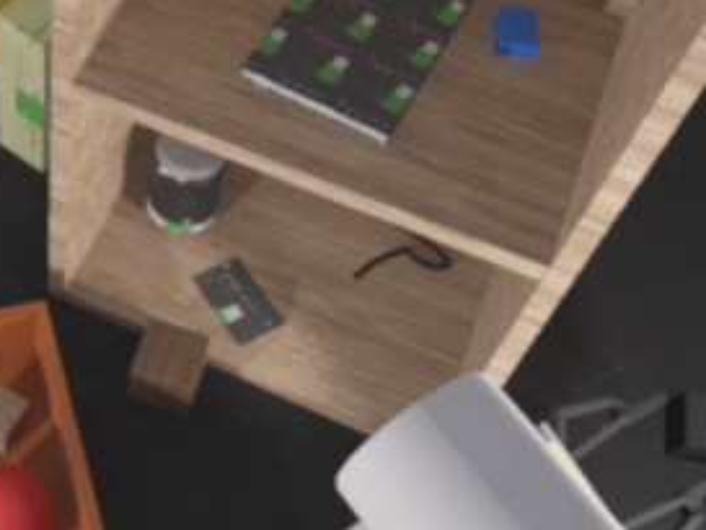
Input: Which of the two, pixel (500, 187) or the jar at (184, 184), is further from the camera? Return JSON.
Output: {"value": "jar at (184, 184)"}
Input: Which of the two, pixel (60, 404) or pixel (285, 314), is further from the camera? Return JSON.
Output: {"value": "pixel (285, 314)"}
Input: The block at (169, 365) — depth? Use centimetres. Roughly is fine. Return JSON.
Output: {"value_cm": 112}
